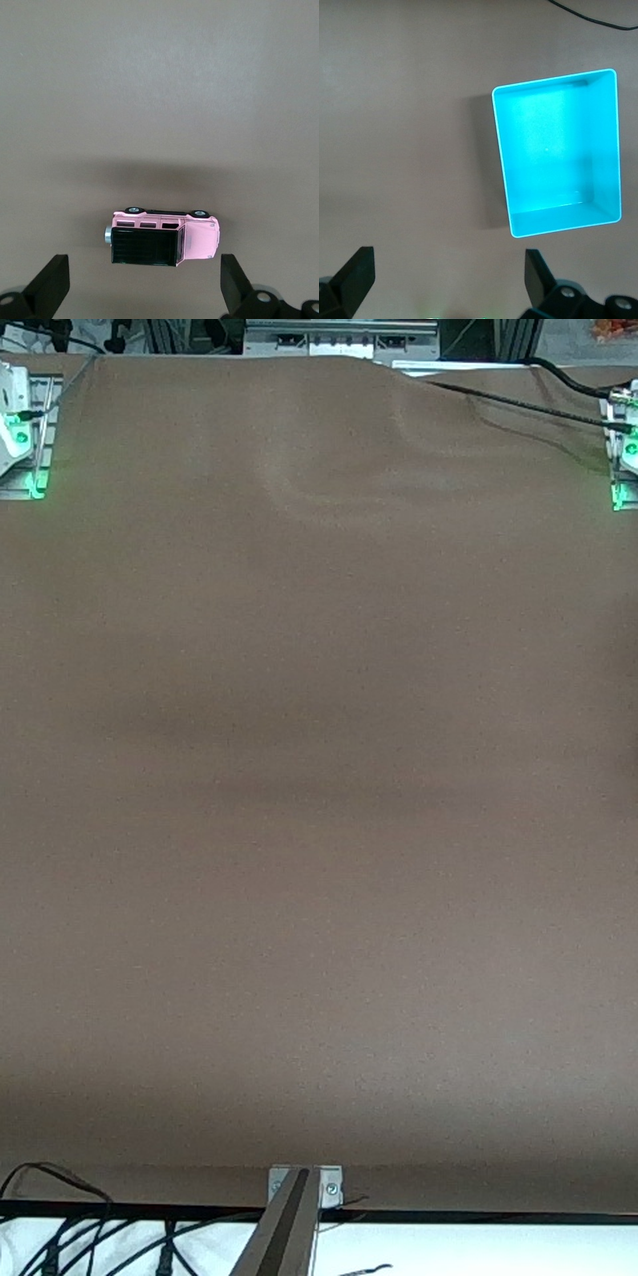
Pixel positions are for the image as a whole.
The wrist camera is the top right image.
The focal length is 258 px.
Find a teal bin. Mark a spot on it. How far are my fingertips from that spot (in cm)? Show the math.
Where the fingertips would meet: at (451, 253), depth ≈ 16.4 cm
Teal bin: at (557, 152), depth ≈ 61.8 cm
Forward = object depth − fingertip depth = 61.8 − 16.4 = 45.4 cm
Right of the fingertips ≈ 22.4 cm
Down from the fingertips ≈ -7.7 cm
Total distance = √(forward² + right² + down²) = √(45.4² + 22.4² + (-7.7)²) = 51.2 cm
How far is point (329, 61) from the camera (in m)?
0.577
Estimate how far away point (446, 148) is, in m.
0.618
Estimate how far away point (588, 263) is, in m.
0.682
